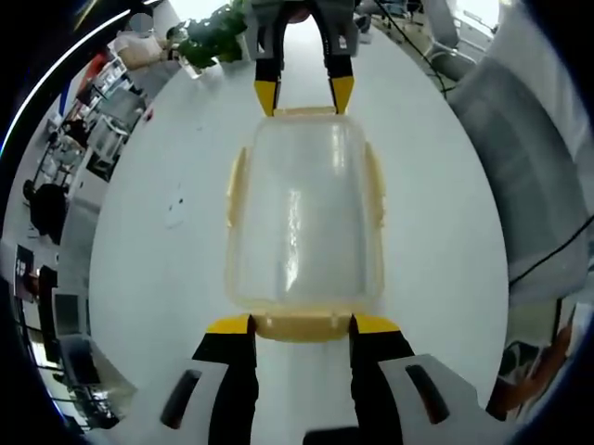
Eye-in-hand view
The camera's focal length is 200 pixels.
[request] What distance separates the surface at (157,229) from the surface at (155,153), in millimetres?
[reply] 284 mm
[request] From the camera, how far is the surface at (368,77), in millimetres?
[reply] 355 mm
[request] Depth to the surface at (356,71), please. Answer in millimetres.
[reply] 369 mm
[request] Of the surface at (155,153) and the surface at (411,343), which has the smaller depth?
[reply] The surface at (411,343)
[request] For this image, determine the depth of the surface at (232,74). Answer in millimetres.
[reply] 497 mm
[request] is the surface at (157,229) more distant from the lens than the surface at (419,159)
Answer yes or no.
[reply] Yes
